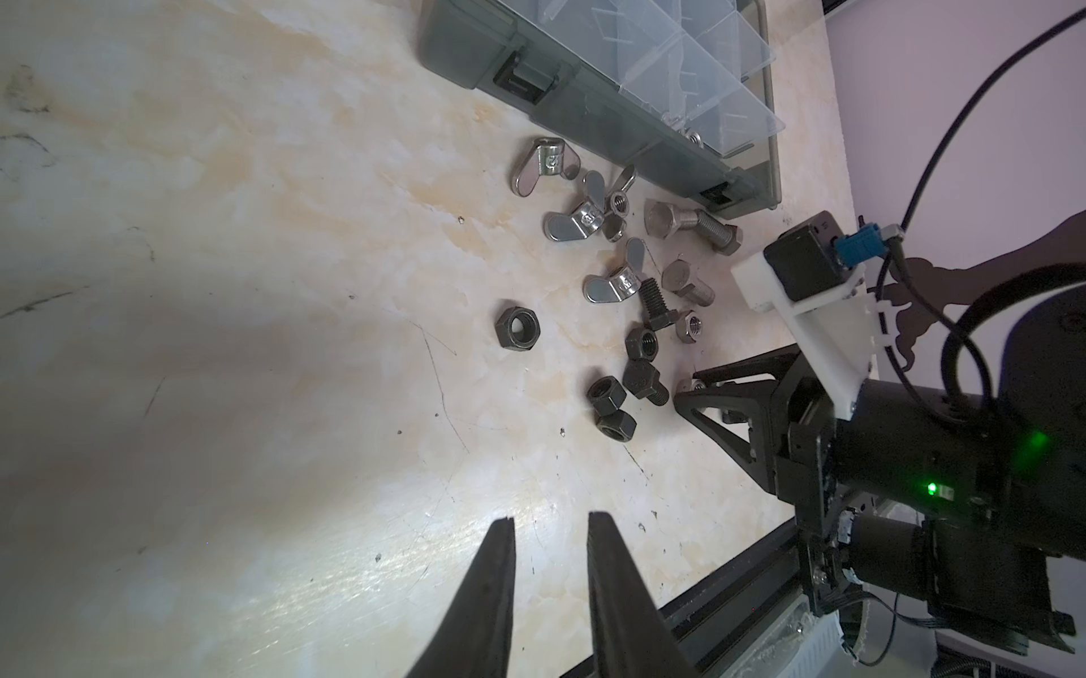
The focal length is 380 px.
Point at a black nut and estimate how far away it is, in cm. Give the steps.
Position in the image: (518, 340)
Edges: (495, 328), (539, 328)
Span in the image = 539 − 495 = 44 px
Physical span ≈ 2.4 cm
Depth = focal length × physical span / span in the image = 380 × 2.4 / 44 = 20.7 cm
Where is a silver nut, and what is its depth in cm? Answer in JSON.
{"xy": [688, 326], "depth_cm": 28.6}
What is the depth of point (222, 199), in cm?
14.0
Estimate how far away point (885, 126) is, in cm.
61.9
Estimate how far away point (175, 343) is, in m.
0.129
